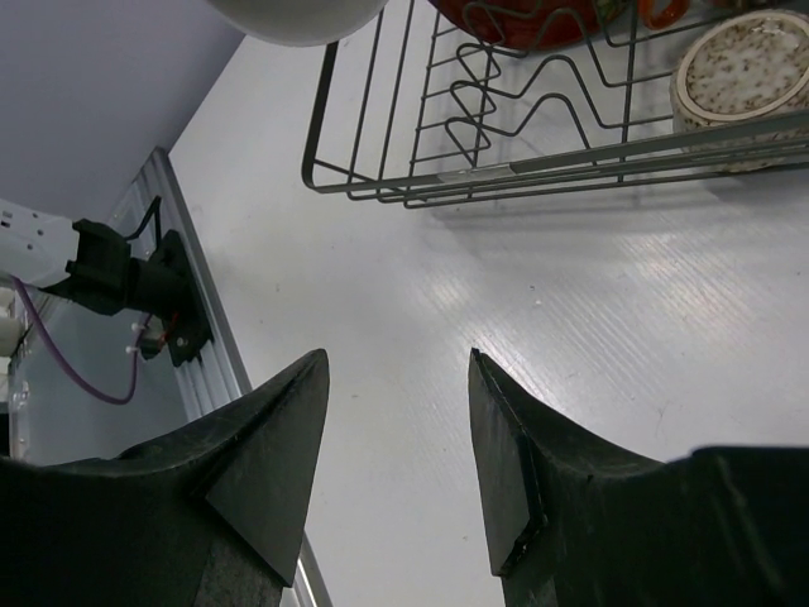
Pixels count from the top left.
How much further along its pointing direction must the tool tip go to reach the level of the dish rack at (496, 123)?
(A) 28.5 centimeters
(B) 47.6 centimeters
A
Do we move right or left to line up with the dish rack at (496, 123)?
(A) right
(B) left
A
